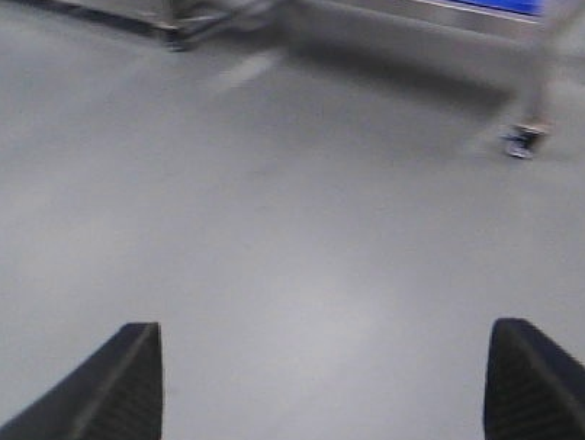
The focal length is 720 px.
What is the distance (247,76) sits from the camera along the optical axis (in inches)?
101.12

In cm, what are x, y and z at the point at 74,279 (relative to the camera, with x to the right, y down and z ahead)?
(-51.1, 13.9, 172.6)

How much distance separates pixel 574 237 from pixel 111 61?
5.959 ft

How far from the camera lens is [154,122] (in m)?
2.326

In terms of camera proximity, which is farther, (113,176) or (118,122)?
(118,122)

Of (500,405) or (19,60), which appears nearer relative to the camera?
(500,405)

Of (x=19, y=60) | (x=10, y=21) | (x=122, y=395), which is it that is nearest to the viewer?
(x=122, y=395)

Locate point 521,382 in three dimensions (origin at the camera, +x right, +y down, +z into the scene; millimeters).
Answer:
(33, 23, 102)

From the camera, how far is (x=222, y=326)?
1.565m

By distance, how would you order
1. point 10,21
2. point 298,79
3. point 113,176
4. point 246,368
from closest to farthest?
point 246,368, point 113,176, point 298,79, point 10,21

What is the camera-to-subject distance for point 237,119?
7.593 feet

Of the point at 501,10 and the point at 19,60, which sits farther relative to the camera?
the point at 19,60

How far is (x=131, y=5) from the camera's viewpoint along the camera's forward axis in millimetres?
2833

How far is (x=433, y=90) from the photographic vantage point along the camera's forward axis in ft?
7.841

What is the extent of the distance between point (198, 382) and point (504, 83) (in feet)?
5.049

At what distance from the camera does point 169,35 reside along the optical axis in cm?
279.5

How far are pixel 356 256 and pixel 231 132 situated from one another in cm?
72.2

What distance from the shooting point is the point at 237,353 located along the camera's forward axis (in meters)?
1.497

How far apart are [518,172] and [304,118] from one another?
0.704 m

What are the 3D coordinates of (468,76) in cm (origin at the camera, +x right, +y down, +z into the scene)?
(61.2, -50.1, 246.3)

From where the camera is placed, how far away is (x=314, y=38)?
2811mm

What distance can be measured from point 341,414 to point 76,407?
1.318 meters

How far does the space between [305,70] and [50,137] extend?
0.904 meters
